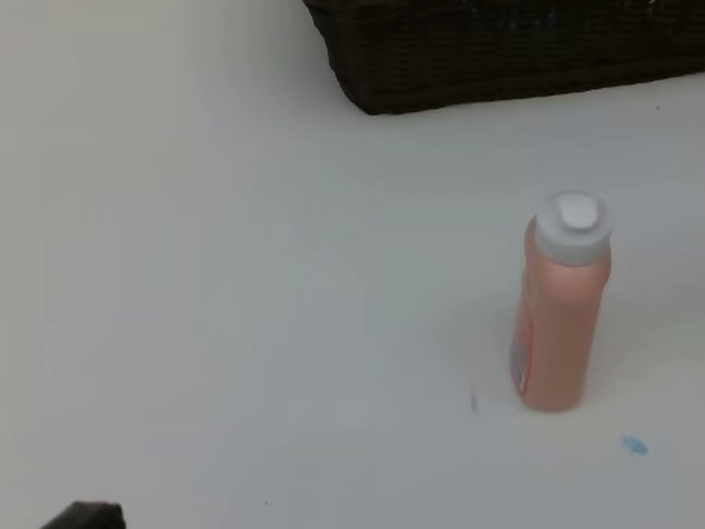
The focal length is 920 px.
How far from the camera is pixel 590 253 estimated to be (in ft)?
1.116

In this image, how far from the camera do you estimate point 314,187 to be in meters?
0.516

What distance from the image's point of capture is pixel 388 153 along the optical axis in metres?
0.529

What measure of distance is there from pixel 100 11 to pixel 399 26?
0.240m

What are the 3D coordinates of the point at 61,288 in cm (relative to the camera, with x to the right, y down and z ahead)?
(-14.9, 1.3, 48.0)

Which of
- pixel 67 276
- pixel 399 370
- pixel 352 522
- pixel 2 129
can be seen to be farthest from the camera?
pixel 2 129

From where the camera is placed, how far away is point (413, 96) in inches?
20.96

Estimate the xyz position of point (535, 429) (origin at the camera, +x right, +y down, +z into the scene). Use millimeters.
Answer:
(83, 75, 413)

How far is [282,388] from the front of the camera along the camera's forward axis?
0.435m

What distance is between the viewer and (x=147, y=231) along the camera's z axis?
501mm

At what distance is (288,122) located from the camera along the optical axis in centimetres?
54.9

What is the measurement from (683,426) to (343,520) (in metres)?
0.159

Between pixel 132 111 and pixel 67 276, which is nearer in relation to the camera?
pixel 67 276

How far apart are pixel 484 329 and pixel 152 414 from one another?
16.3 centimetres

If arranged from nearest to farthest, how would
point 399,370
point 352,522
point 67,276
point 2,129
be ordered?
point 352,522
point 399,370
point 67,276
point 2,129

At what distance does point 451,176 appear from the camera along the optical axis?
0.515 metres

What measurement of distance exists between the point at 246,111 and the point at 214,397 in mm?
197

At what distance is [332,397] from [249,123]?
19.6 cm

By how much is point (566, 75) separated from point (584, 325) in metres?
0.220

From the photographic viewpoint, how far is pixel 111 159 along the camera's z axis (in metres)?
0.537

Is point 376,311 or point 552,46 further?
point 552,46

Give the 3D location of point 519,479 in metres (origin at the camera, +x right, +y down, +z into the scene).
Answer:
(0.073, 0.095, 0.398)

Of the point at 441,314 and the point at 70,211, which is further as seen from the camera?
the point at 70,211
